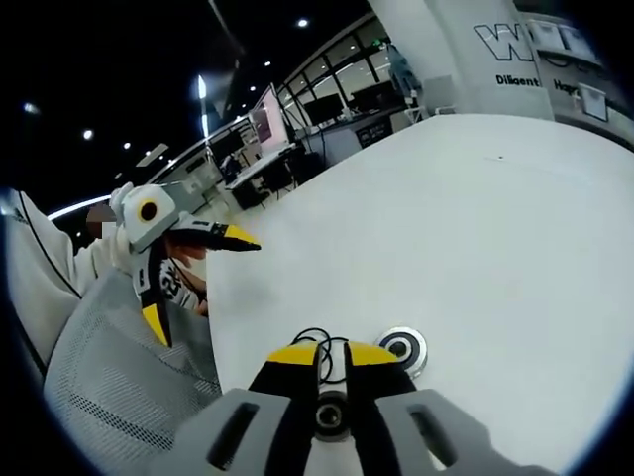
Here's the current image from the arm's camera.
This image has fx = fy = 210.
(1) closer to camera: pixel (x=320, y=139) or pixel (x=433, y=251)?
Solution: Pixel (x=433, y=251)
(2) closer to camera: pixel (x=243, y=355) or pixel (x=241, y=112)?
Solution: Pixel (x=243, y=355)
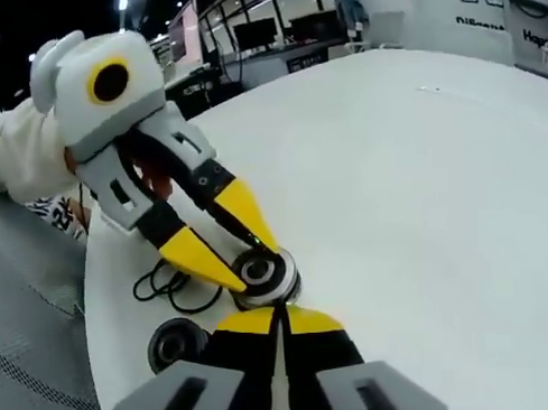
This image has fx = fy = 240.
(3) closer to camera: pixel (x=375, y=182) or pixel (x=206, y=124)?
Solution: Pixel (x=375, y=182)
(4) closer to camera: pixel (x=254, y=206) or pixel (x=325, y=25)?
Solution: Pixel (x=254, y=206)
